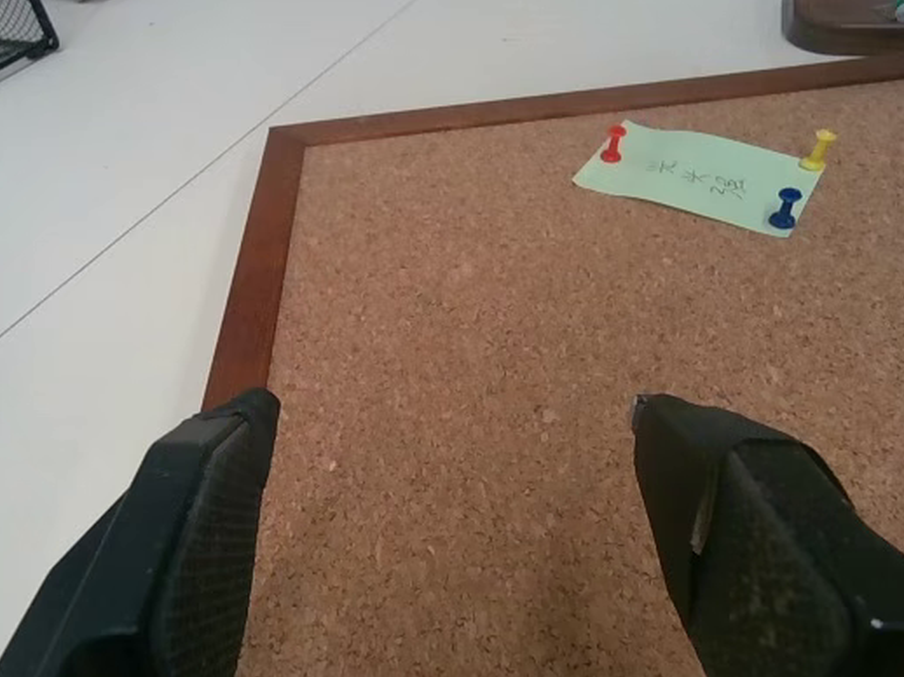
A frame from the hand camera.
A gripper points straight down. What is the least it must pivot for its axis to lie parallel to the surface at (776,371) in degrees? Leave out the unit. 89
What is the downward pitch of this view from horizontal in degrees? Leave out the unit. 44
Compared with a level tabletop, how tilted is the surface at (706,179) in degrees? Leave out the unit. 3
